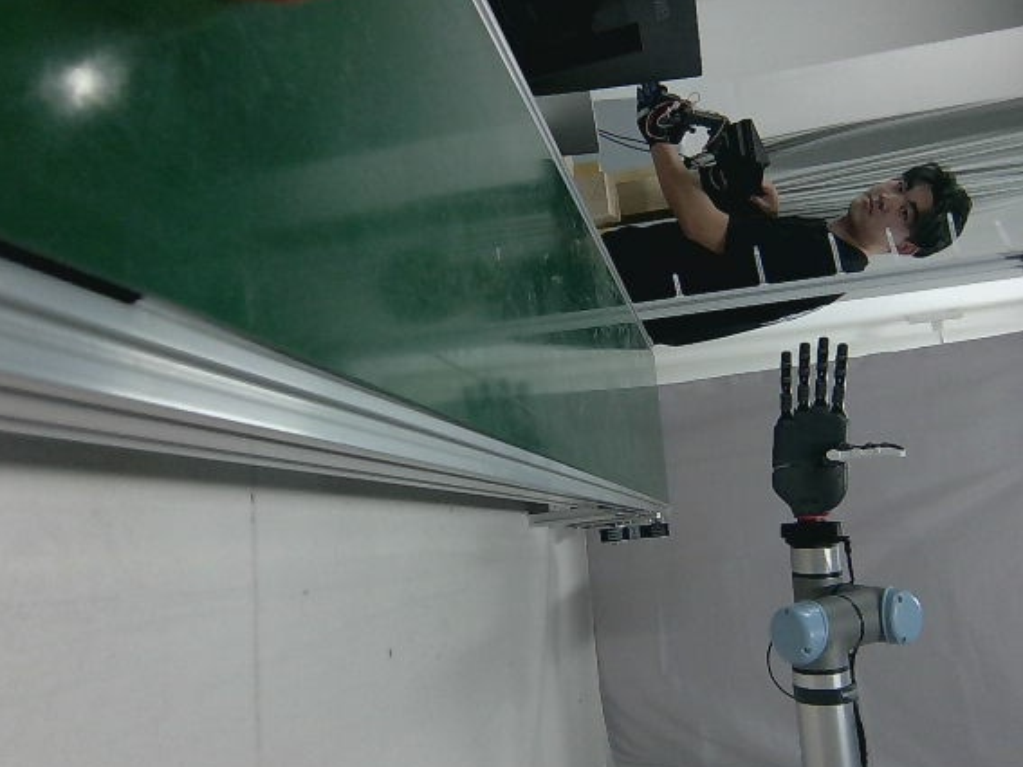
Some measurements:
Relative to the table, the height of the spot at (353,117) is 0.0 centimeters.
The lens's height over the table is 11.0 centimeters.
